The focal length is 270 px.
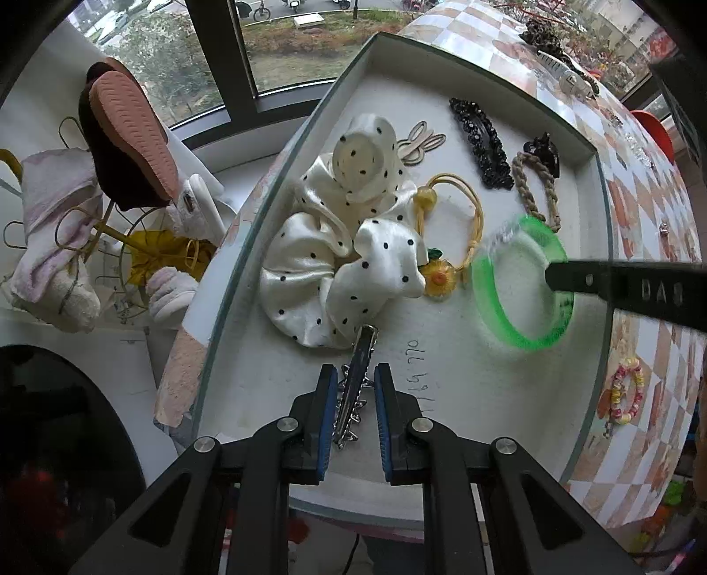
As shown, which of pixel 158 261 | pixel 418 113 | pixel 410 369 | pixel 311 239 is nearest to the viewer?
pixel 311 239

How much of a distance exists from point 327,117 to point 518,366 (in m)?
0.182

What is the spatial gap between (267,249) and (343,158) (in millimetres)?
51

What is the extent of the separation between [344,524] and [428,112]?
278 millimetres

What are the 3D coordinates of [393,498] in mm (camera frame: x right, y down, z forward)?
(20, 106, 119)

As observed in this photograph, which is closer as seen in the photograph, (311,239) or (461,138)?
(311,239)

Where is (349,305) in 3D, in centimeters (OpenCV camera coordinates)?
(-0.3, 0.1, 10.6)

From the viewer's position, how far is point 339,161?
0.096 meters

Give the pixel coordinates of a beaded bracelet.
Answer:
(623, 392)

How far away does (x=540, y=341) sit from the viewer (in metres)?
0.128

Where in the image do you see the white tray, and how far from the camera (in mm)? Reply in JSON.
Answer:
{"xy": [471, 398], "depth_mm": 134}

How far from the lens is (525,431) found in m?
0.136

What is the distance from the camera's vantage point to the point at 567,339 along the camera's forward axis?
0.483 ft

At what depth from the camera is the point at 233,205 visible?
730 mm

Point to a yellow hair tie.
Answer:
(460, 230)

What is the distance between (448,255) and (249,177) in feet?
2.638

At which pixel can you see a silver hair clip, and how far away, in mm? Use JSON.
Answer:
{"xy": [354, 389], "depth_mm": 120}

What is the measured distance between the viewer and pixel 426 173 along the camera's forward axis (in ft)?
0.482

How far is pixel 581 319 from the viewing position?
0.150m

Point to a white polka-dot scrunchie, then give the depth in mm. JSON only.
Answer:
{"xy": [345, 248], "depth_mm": 113}

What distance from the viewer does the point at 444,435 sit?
0.224 feet
